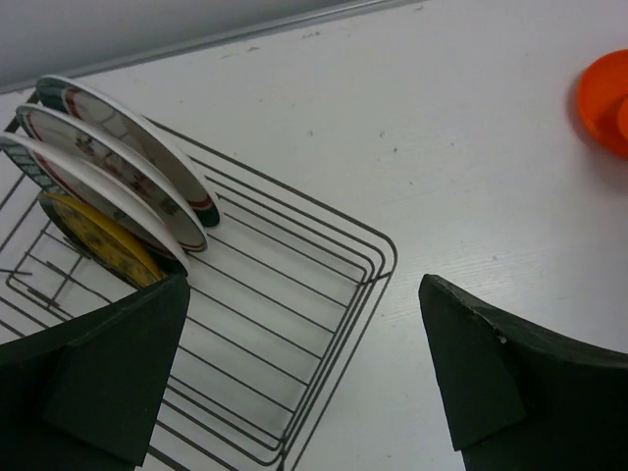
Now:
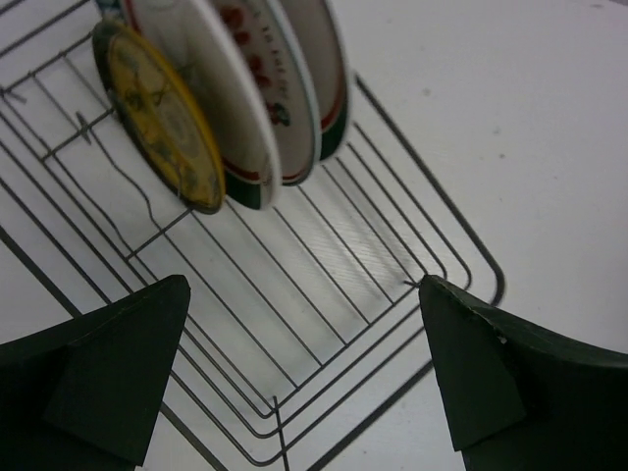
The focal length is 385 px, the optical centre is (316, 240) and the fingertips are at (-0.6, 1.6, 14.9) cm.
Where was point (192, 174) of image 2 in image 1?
[150, 274]
